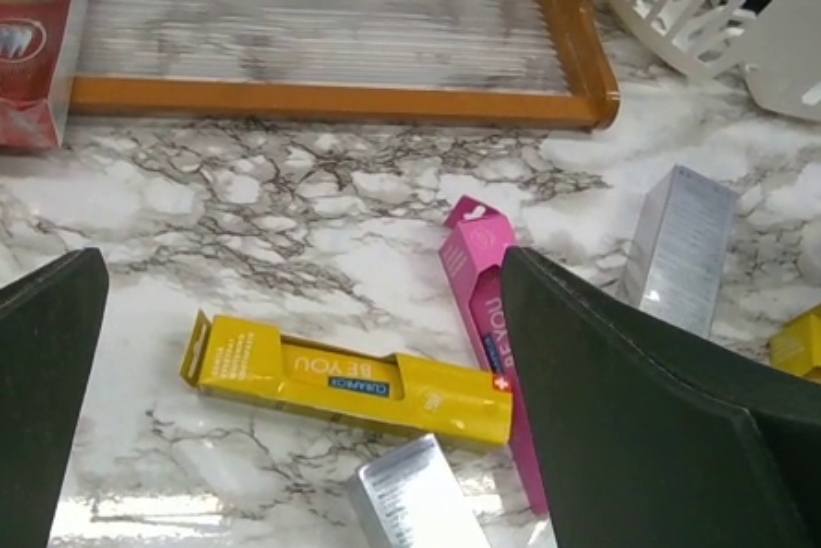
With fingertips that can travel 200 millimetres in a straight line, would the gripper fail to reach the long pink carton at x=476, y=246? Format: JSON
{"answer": true}

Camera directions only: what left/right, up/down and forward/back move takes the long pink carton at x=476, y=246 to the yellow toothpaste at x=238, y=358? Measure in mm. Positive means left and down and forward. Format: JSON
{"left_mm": 130, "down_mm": 50, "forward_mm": -57}

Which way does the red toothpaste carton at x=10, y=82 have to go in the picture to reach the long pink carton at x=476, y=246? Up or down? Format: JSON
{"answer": "down"}

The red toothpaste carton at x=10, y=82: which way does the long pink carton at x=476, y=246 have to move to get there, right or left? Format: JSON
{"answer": "left"}

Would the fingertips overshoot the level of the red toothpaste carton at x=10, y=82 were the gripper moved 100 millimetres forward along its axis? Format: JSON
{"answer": false}

